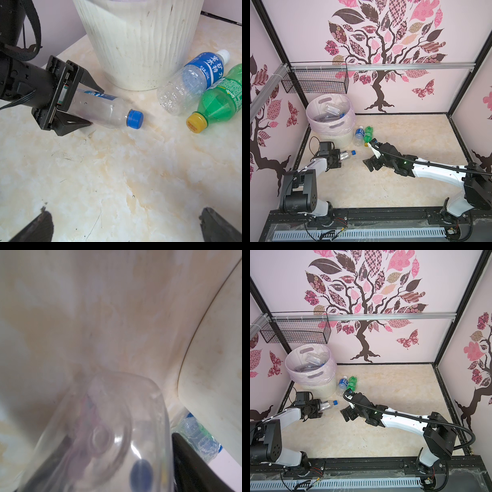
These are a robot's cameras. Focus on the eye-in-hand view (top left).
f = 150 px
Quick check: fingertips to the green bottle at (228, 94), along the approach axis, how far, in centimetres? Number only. 17.7
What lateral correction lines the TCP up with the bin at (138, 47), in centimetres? 2.4 right
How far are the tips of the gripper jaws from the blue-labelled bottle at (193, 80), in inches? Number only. 9.7
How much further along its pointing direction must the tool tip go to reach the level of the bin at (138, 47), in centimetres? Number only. 22.4
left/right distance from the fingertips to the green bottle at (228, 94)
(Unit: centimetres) 16.5 right
